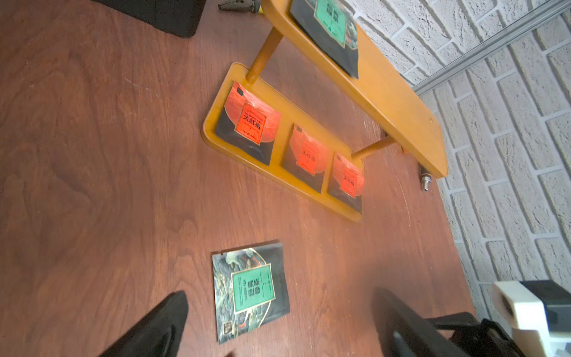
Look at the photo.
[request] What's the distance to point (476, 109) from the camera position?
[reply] Around 62 cm.
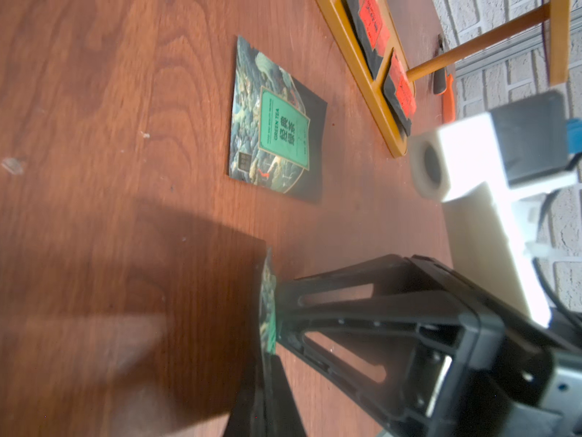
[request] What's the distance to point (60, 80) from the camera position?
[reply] Around 8 cm.
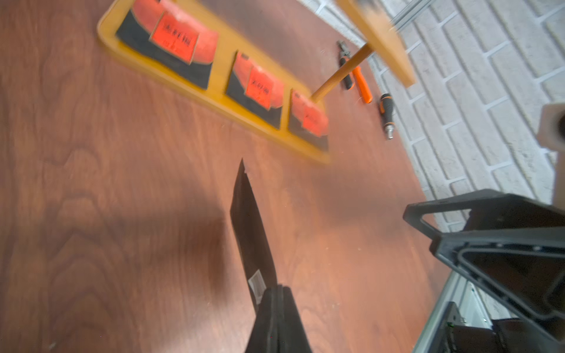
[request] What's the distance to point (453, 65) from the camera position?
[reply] Around 58 cm.
